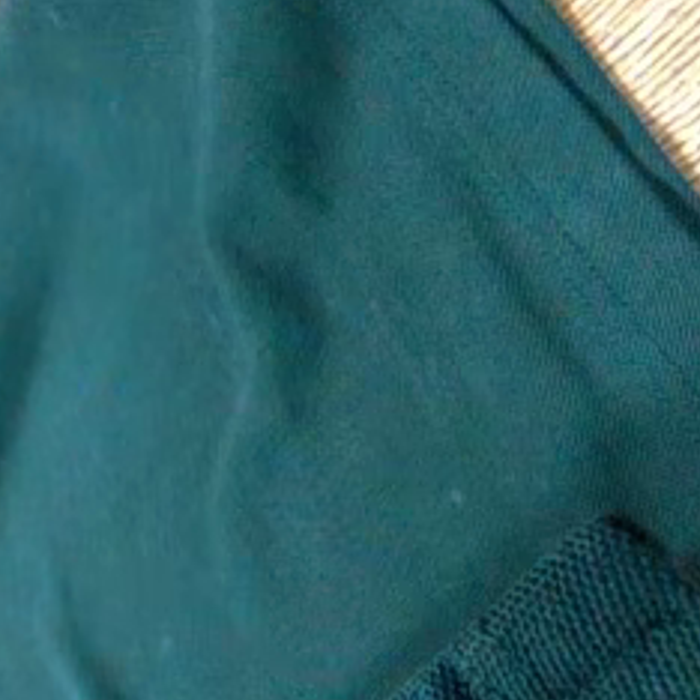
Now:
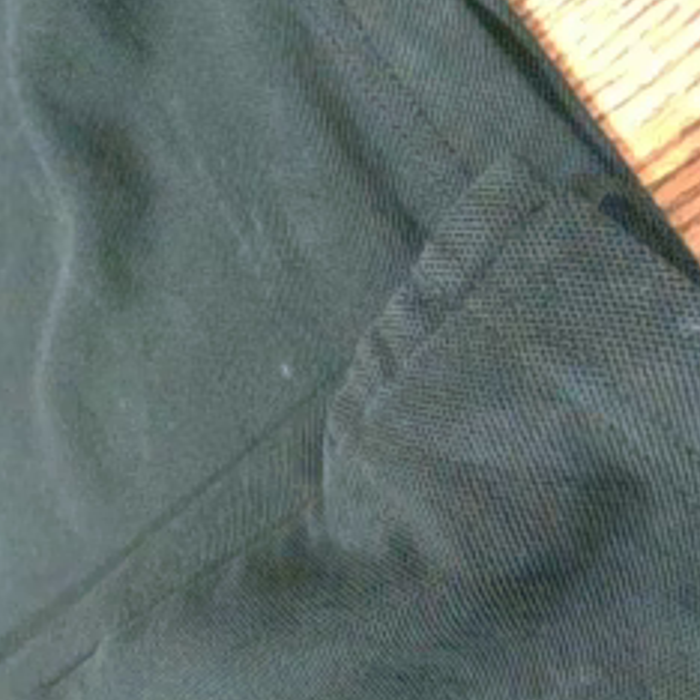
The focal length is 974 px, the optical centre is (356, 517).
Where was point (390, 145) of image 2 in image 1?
[560, 294]
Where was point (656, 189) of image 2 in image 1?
out of view
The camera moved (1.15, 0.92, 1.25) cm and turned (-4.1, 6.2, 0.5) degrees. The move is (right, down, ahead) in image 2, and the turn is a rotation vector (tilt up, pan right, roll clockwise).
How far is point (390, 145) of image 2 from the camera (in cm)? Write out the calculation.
In image 1: (560, 294)
Lens distortion: small
Corrected for the turn = (560, 294) rotated by (4.1, -6.2, -0.5) degrees = (453, 222)
Disparity in y = 222 − 145 = 77 px
Pixels from centre = 222 − 517 = -295 px
Depth = (focal length × move down − pixels from centre × move ahead) / disparity = (974 × 0.92 − (-295) × 1.25) / 77 = (896.08 − (-368.75)) / 77 = 1264.83 / 77 = 16.4 cm
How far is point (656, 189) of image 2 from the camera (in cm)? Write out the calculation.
In image 1: out of view, so can't triangulate
Depth by eye ≈ 13.4 cm
